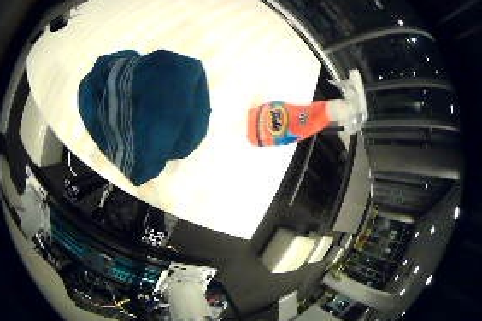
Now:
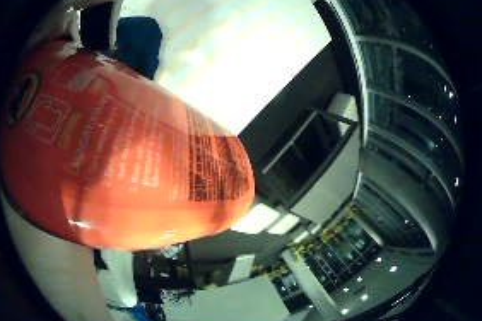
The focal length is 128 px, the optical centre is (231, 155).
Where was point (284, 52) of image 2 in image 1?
[300, 87]
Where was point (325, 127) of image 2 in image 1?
[327, 142]
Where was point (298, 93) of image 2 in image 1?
hidden
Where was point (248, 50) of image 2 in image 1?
[278, 92]
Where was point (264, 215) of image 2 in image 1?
[299, 248]
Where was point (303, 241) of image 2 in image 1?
[340, 259]
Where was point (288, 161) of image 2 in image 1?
[308, 185]
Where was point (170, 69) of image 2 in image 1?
[221, 118]
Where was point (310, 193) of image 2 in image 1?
[343, 206]
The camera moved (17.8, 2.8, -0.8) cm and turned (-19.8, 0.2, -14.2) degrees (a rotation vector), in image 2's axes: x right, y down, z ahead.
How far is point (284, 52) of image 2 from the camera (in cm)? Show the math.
Match in image 1: (300, 87)
Lens distortion: too large to triangulate
Depth ~ 35.9 cm
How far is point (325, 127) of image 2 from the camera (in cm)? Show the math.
Match in image 1: (327, 142)
Lens distortion: too large to triangulate
Depth ~ 171.6 cm
